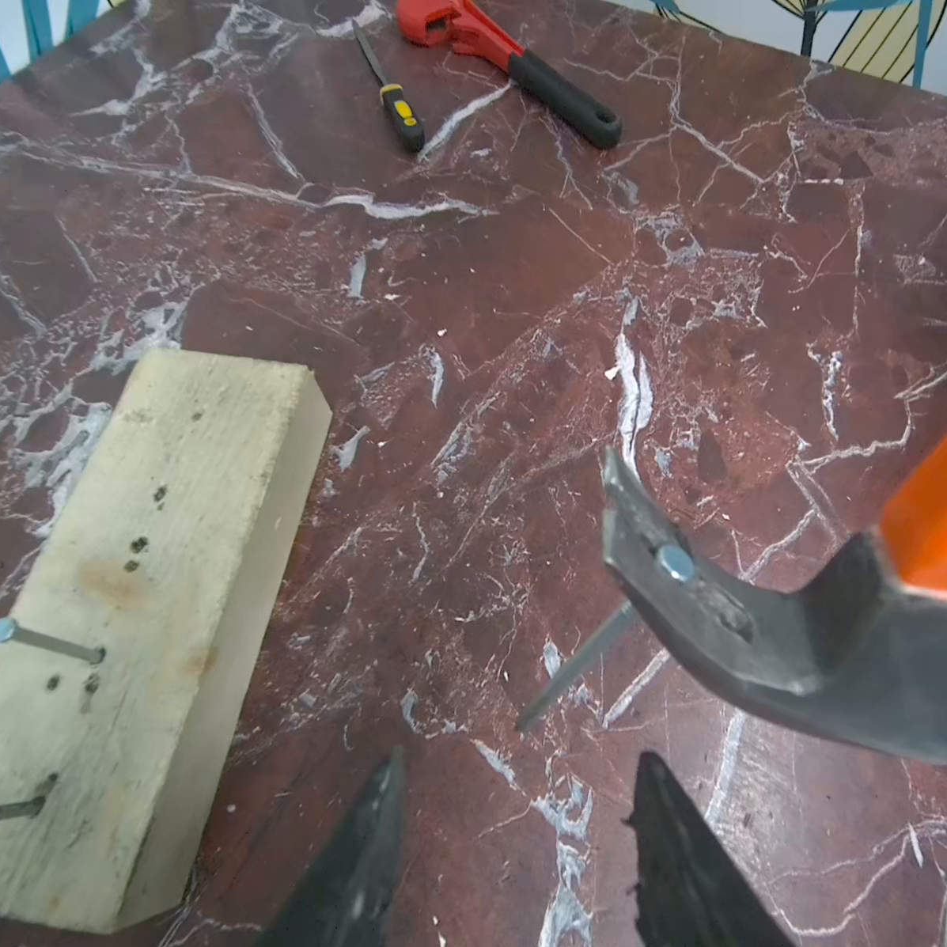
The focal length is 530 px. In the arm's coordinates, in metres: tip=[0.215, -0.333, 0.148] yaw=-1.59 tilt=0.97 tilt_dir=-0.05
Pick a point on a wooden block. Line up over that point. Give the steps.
Wooden block: pixel (161, 565)
Going straight down, the gripper lands at: (505, 778)
Offset right in the image ~ -0.136 m
Offset up in the image ~ 0.069 m
Image right, in the arm's axes = (cos(yaw), sin(yaw)) = (cos(-1.59), sin(-1.59)) = (-0.019, -1.000)
Image up, in the arm's axes = (-sin(yaw), cos(yaw)) = (1.000, -0.019)
Move = offset right * image right + offset up * image up = -0.136 * (-0.019, -1.000) + 0.069 * (1.000, -0.019) = (0.072, 0.135) m
Target = tip + move = (0.215, -0.333) + (0.072, 0.135) = (0.287, -0.198) m
Length of the move = sqrt(0.072**2 + 0.135**2) = 0.153 m
Lined up before the move (within 0.02 m)? 0.153 >= 0.02, so no
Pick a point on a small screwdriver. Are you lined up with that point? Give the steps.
Small screwdriver: pixel (403, 120)
Going straight down, the gripper lands at: (505, 778)
Offset right in the image ~ -0.072 m
Offset up in the image ~ 0.378 m
Image right, in the arm's axes = (cos(yaw), sin(yaw)) = (cos(-1.59), sin(-1.59)) = (-0.019, -1.000)
Image up, in the arm's axes = (-sin(yaw), cos(yaw)) = (1.000, -0.019)
Move = offset right * image right + offset up * image up = -0.072 * (-0.019, -1.000) + 0.378 * (1.000, -0.019) = (0.379, 0.065) m
Target = tip + move = (0.215, -0.333) + (0.379, 0.065) = (0.594, -0.268) m
Length of the move = sqrt(0.379**2 + 0.065**2) = 0.385 m
Lined up (within 0.02 m)? 0.385 >= 0.02, so no
